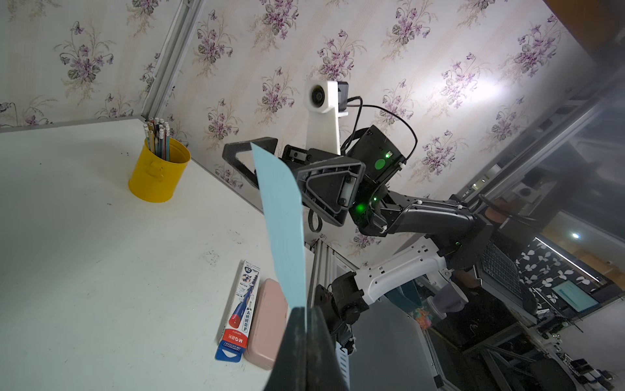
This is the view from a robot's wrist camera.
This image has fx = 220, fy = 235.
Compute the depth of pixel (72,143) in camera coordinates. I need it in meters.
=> Depth: 0.492 m.
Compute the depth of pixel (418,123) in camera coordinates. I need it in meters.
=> Depth: 0.743 m.
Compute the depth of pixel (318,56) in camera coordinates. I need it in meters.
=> Depth: 0.694 m.
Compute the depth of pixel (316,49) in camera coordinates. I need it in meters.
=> Depth: 0.686 m.
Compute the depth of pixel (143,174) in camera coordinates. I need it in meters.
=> Depth: 0.477 m.
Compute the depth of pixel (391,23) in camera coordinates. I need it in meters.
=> Depth: 0.652 m.
